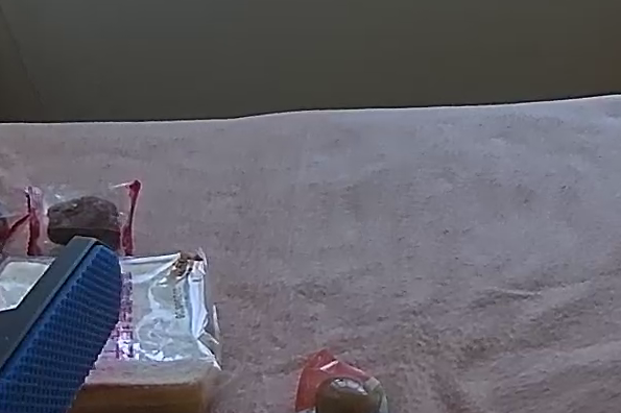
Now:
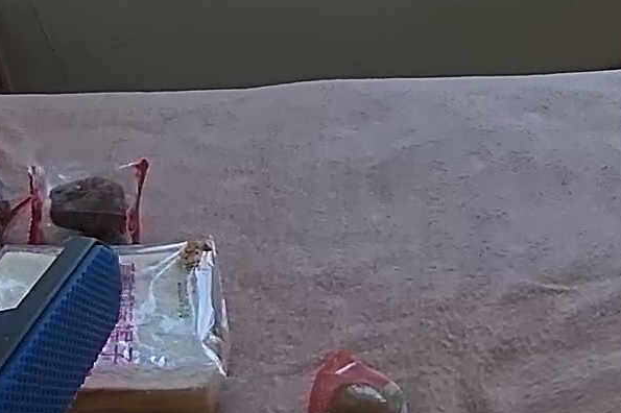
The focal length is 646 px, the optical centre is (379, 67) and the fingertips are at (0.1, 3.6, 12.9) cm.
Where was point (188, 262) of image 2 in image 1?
[181, 271]
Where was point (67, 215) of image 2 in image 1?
[63, 231]
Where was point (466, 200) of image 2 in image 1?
[434, 218]
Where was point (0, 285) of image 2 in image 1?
[3, 287]
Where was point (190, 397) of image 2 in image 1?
[185, 392]
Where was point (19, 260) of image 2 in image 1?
[20, 267]
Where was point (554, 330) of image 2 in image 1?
[521, 330]
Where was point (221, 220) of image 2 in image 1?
[207, 237]
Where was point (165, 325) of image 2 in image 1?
[161, 326]
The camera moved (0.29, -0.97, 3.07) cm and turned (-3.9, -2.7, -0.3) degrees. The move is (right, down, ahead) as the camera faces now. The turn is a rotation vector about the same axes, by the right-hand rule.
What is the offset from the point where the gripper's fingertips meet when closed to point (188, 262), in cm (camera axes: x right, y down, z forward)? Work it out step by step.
Match in image 1: (181, 271)
Lens distortion: too large to triangulate
Depth ≈ 27.7 cm
Right of the camera ≈ -8.8 cm
Down from the camera ≈ 8.9 cm
Offset = (right, down, depth) - fingertips = (-8.8, 8.9, 27.7) - (0.1, 3.6, 12.9) = (-8.9, 5.3, 14.8) cm
Would the fingertips close on that exact spot? no
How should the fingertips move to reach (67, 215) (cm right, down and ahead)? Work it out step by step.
Match in image 1: (63, 231)
Lens distortion: too large to triangulate
Depth ≈ 31.5 cm
Right of the camera ≈ -17.0 cm
Down from the camera ≈ 8.1 cm
Offset = (right, down, depth) - fingertips = (-17.0, 8.1, 31.5) - (0.1, 3.6, 12.9) = (-17.1, 4.5, 18.6) cm
Would the fingertips close on that exact spot? no
